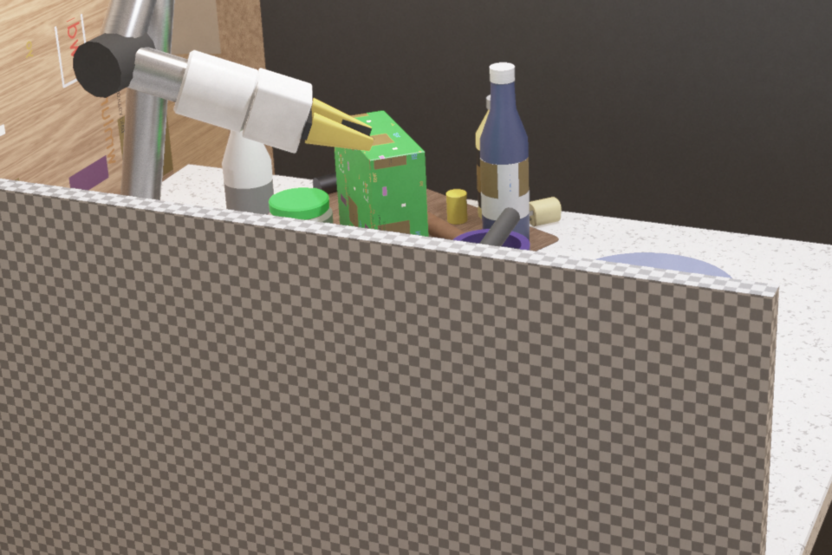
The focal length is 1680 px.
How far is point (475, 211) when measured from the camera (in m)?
2.231

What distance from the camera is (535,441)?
128.4 cm

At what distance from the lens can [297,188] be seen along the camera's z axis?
1.983 meters

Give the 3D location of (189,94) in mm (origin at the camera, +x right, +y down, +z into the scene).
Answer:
(-229, -184, 1693)

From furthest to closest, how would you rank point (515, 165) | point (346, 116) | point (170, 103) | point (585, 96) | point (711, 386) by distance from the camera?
point (170, 103) > point (585, 96) > point (515, 165) > point (346, 116) > point (711, 386)

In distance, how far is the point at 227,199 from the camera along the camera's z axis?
2.051m

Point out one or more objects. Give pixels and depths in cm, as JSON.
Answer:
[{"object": "cylinder", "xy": [457, 206], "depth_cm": 218.1}]

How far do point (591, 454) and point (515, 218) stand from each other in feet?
2.194

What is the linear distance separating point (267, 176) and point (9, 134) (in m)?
0.340

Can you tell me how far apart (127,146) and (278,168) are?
0.833 metres

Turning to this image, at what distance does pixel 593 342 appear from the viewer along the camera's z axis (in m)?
1.227

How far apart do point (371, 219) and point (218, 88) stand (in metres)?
0.261

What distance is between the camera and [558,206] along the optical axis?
2169 mm

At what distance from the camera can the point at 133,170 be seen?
188.8 centimetres

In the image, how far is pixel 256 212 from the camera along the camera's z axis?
204.4 centimetres

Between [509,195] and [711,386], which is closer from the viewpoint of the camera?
[711,386]

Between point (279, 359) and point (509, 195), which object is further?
point (509, 195)

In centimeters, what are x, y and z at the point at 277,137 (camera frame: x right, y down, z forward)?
(-14.1, -14.3, 171.1)
